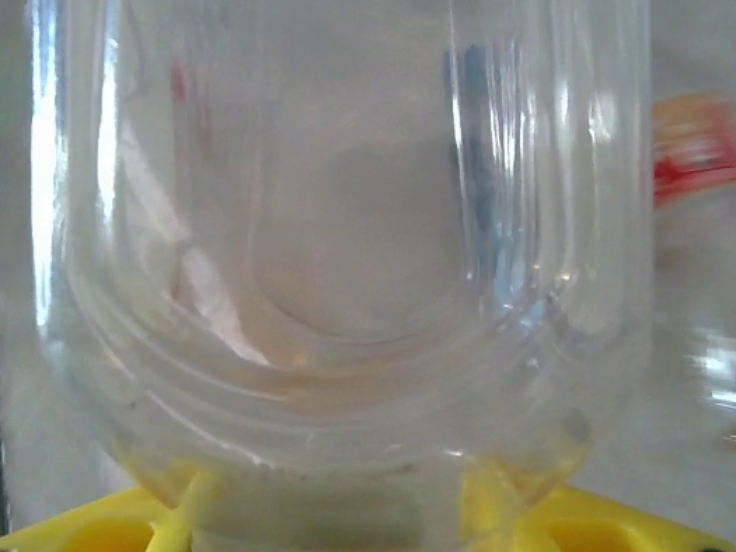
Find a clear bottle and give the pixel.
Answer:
(337,229)

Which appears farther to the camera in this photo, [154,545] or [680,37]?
[680,37]

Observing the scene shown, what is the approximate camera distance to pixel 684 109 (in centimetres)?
23.7

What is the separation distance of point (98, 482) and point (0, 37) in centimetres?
28.3

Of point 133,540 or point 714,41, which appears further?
point 714,41

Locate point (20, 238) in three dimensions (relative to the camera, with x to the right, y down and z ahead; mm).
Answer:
(-182, -19, 279)

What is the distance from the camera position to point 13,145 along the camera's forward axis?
30.2 cm

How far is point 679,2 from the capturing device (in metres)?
0.346

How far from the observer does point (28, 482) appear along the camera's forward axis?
0.761ft

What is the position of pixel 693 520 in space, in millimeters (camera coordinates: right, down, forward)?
(136, 102, 232)

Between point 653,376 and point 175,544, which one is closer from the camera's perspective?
point 175,544

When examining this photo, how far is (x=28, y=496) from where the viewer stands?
23.0 cm

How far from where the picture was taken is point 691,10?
343 millimetres

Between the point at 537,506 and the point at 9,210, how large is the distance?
12.18 inches

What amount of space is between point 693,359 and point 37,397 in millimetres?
304

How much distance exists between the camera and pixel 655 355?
259 mm

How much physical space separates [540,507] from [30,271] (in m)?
0.280

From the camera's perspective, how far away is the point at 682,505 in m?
0.234
